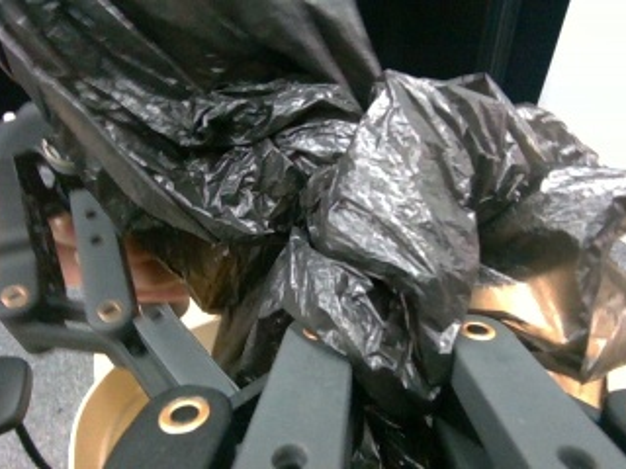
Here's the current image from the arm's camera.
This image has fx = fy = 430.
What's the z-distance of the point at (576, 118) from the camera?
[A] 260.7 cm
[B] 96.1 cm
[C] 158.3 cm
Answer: [C]
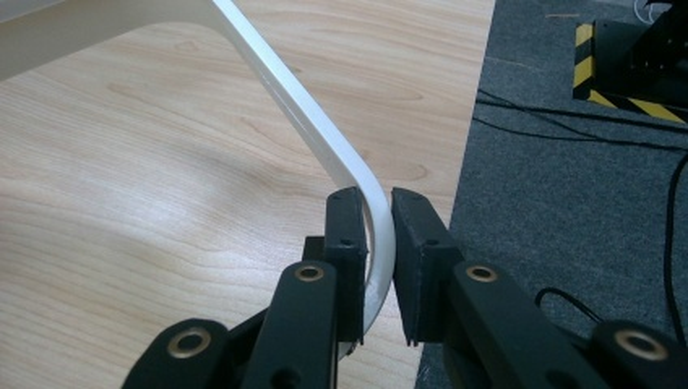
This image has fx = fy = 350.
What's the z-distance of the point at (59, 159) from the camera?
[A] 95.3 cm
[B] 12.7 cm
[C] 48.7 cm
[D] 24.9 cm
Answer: [D]
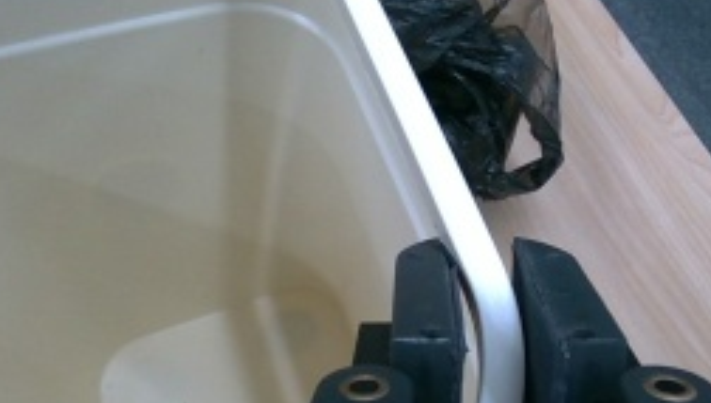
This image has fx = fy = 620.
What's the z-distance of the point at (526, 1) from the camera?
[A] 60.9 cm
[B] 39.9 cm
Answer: [B]
